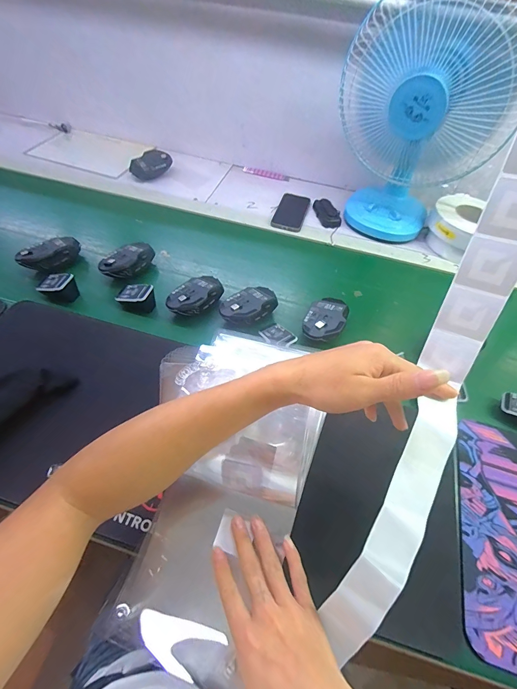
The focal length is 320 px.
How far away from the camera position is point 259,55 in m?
0.774

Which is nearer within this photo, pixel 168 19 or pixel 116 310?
pixel 116 310

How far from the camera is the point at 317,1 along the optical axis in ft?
2.234

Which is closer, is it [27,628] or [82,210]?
[27,628]

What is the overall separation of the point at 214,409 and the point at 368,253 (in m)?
0.642

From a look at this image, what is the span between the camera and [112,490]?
0.285m

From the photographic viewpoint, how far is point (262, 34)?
744 mm

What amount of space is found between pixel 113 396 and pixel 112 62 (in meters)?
0.959

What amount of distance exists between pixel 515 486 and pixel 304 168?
0.877 meters

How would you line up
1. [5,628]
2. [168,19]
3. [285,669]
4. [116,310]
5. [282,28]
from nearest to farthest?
[5,628]
[285,669]
[116,310]
[282,28]
[168,19]

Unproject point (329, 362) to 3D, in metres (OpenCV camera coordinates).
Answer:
(0.061, 0.015, 0.277)

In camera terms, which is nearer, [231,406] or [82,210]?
[231,406]

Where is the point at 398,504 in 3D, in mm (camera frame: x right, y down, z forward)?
(117, 134, 272)

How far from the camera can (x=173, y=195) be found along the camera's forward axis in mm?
861

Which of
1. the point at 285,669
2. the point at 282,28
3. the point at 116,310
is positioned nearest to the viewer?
the point at 285,669

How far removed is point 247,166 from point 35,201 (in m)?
0.599

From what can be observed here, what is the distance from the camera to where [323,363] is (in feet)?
0.912

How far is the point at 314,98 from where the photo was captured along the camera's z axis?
0.809 m

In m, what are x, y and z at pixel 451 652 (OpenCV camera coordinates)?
(0.219, 0.348, 0.367)

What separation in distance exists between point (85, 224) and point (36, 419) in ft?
1.818

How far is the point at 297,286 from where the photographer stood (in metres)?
0.702

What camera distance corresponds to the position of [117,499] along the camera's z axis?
28.9 cm

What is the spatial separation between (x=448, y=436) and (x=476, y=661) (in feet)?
0.973
